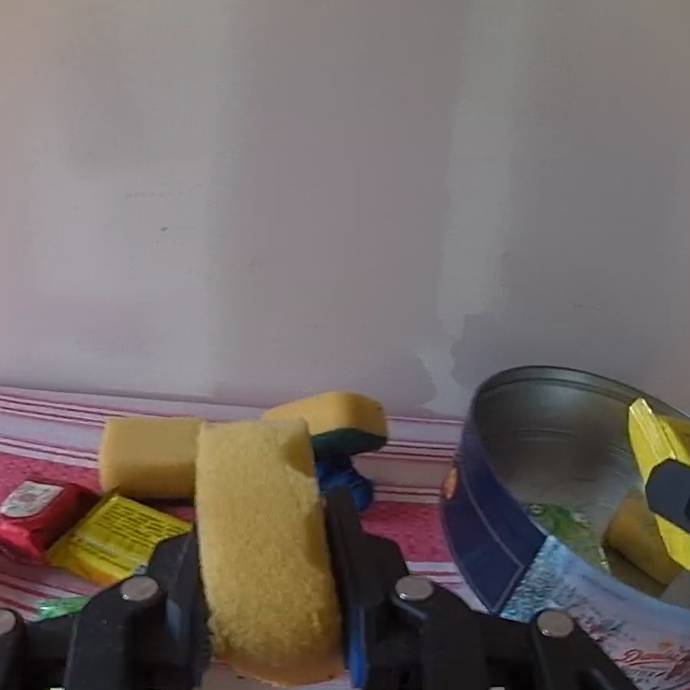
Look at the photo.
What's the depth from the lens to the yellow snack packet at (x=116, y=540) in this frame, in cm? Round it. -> 21
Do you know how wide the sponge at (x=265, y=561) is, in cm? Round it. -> 2
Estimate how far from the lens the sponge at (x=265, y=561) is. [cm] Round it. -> 8
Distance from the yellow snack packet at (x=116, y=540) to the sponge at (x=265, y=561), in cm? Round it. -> 16
